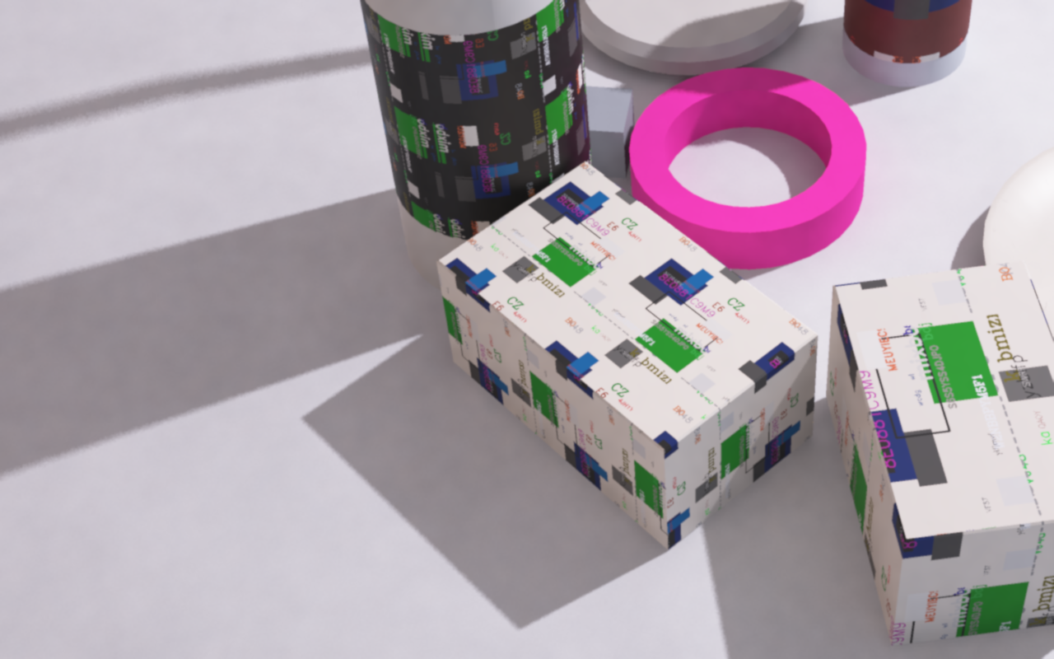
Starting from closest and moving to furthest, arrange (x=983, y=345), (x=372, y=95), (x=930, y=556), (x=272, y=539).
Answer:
(x=930, y=556) → (x=983, y=345) → (x=272, y=539) → (x=372, y=95)

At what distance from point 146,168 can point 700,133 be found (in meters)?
0.267

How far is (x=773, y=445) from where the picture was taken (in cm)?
76.0

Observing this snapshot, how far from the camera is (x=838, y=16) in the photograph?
94.9 cm

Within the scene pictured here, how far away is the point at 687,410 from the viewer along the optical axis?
28.03 inches

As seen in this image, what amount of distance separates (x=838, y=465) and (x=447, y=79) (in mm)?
221

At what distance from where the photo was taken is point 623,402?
0.717 meters

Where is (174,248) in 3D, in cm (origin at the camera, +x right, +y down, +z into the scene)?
(-16.3, -3.8, 88.1)

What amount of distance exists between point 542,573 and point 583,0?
12.91 inches

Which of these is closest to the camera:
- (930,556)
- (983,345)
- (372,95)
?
(930,556)

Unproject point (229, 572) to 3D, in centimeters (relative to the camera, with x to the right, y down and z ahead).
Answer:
(-11.9, 9.8, 76.0)

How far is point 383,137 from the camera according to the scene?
3.013 feet

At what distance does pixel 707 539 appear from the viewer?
0.752 meters

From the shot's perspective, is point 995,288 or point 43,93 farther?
point 43,93

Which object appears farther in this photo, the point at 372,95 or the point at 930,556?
the point at 372,95

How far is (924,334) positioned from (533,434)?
171 mm

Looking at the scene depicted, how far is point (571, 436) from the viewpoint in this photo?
0.764 metres

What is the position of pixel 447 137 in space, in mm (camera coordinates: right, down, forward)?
(-32, -78, 768)

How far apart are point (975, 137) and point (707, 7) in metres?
0.147

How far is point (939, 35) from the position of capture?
2.919 ft

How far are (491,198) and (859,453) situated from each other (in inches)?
7.35

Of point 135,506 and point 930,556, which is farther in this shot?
point 135,506

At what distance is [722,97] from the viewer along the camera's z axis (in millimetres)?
887
